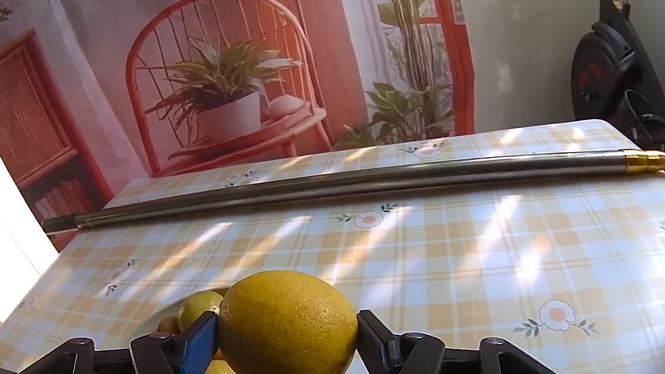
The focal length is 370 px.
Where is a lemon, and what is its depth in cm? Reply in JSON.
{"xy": [286, 329], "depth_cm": 11.5}
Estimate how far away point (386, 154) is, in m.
0.504
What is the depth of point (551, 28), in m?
0.977
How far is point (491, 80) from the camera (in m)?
1.208
